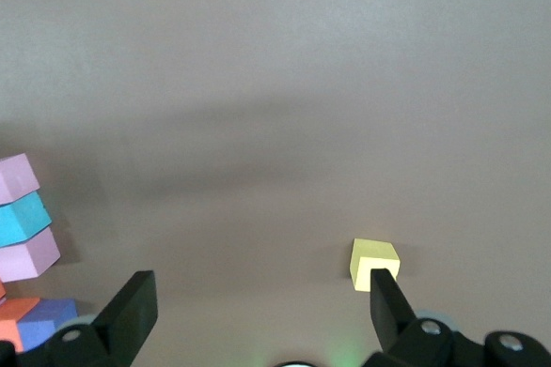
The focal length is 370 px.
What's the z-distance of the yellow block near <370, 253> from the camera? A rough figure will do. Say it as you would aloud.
Fifty-seven centimetres.
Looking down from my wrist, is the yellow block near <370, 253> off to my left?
No.
